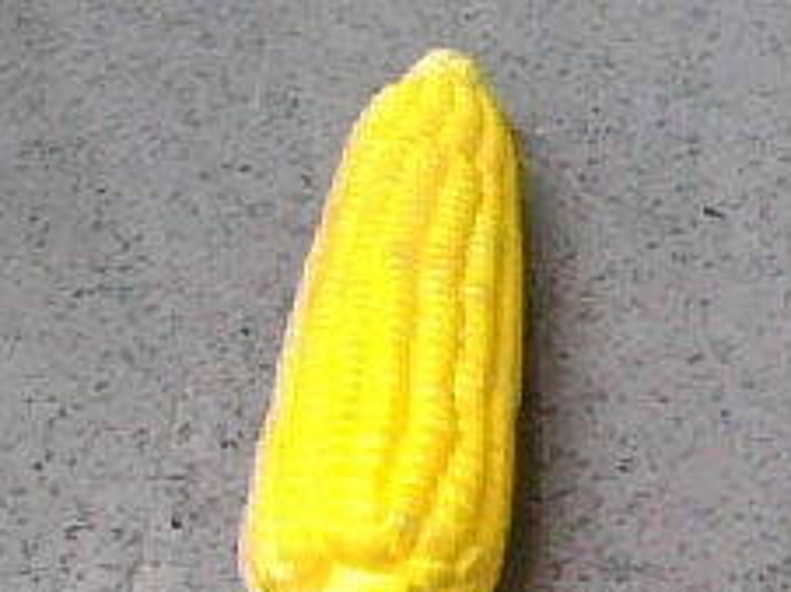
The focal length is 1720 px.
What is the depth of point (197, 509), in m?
0.374
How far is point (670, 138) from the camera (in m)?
0.451
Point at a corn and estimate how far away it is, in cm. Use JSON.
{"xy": [372, 551], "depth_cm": 31.1}
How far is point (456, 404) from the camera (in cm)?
33.3
